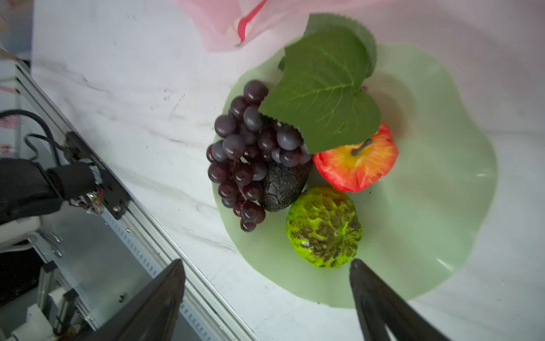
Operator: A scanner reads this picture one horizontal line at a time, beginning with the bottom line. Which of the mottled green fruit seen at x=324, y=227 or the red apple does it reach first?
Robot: the mottled green fruit
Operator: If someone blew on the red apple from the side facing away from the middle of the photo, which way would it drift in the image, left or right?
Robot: left
